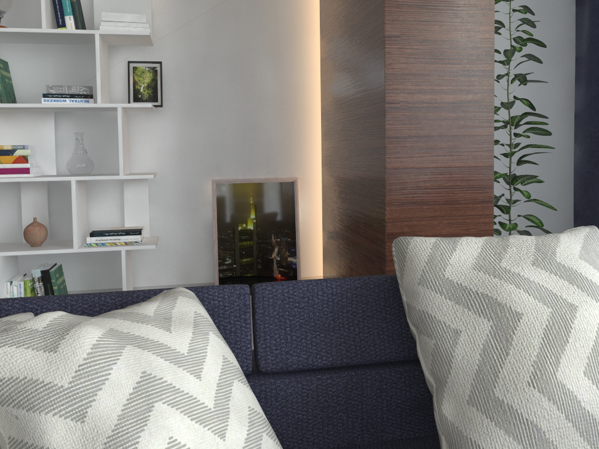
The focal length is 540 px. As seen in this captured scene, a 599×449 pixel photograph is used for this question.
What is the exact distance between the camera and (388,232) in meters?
2.10

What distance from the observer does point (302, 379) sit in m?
1.05

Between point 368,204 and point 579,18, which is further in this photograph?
point 579,18

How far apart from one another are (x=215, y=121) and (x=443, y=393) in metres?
2.42

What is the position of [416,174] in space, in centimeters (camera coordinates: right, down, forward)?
(45, -19, 209)

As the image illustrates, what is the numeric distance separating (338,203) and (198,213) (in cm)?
85

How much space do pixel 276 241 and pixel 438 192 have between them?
1271 mm

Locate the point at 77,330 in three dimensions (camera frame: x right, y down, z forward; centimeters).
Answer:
(-29, 14, 74)

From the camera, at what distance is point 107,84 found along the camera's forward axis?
9.30 feet

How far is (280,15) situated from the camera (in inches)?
120

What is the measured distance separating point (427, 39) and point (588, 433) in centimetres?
156

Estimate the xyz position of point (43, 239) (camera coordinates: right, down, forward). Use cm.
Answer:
(-130, 8, 277)

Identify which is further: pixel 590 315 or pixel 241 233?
pixel 241 233

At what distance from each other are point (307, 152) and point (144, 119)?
0.95 metres

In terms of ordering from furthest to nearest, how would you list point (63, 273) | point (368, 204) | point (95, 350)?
point (63, 273) → point (368, 204) → point (95, 350)

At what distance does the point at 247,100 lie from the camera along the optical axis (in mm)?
3070

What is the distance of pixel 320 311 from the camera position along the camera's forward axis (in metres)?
1.07

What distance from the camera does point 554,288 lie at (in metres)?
0.96

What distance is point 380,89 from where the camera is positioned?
2.07 m

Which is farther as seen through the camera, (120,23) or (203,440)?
(120,23)

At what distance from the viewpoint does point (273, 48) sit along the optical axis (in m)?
3.06

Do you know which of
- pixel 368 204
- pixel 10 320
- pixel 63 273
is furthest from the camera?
pixel 63 273

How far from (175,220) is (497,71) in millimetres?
2105
